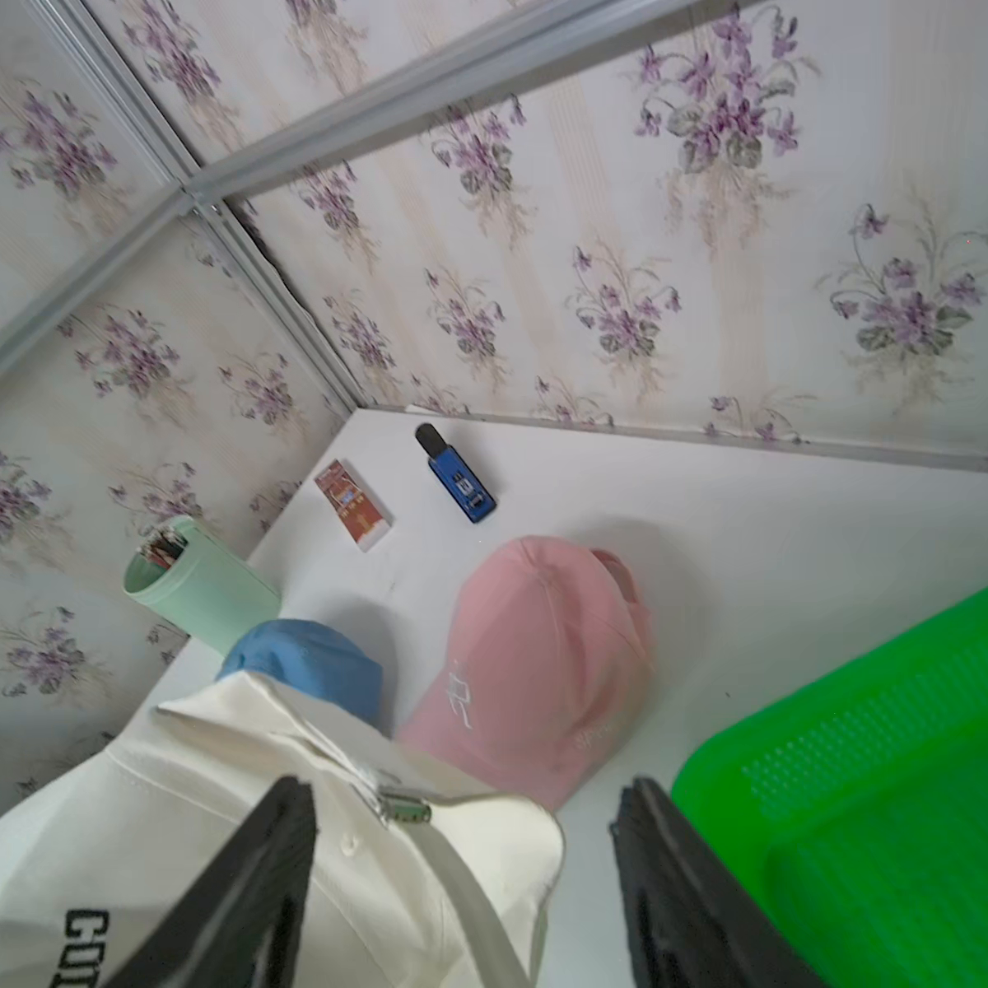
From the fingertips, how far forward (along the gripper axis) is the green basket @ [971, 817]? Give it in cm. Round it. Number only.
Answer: 15
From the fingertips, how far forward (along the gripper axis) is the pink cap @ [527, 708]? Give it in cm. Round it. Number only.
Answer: 25
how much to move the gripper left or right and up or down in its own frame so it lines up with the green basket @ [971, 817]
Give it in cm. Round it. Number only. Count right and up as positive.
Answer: (31, -22)
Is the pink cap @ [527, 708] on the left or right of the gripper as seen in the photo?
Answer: right
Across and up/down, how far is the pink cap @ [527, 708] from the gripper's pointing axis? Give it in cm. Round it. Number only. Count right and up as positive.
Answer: (5, -24)
